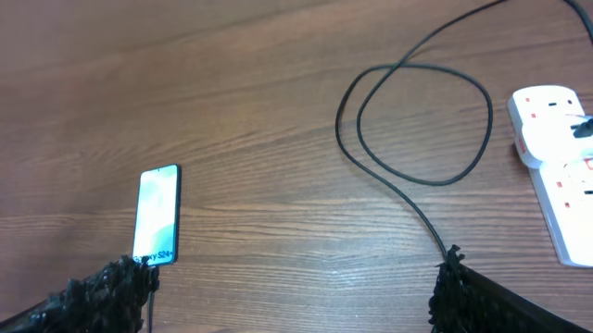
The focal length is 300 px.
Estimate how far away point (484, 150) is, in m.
0.375
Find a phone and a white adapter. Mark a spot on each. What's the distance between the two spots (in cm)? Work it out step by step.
Phone: pixel (157, 212), depth: about 46.8 cm
White adapter: pixel (547, 112), depth: about 34.7 cm
Difference in the image plane: about 52.5 cm
Depth difference = 46.8 - 34.7 = 12.1 cm
Straight-line distance = sqrt(difference in the image plane^2 + depth difference^2) = sqrt(52.5^2 + 12.1^2) = 53.9 cm
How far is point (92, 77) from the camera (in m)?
0.670
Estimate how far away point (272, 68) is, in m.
0.526
